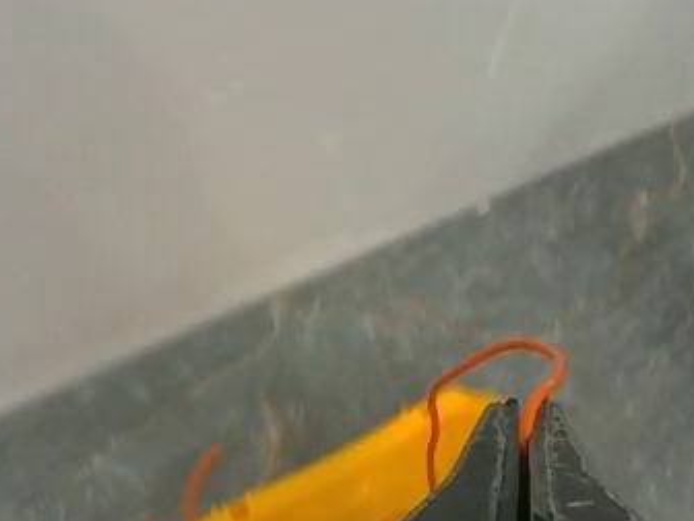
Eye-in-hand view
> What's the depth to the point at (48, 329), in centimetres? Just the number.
44.6
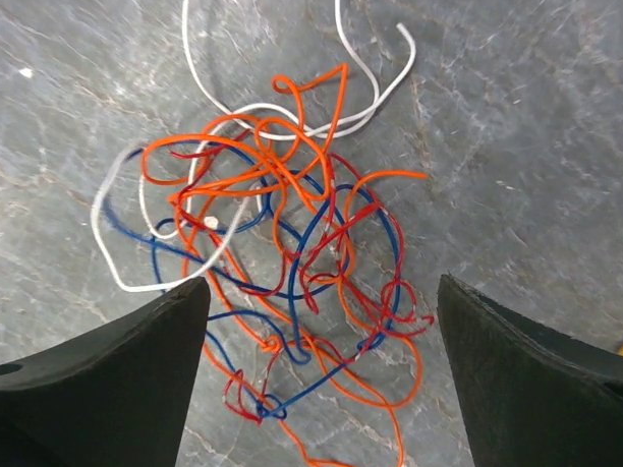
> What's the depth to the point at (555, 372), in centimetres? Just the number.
7.3
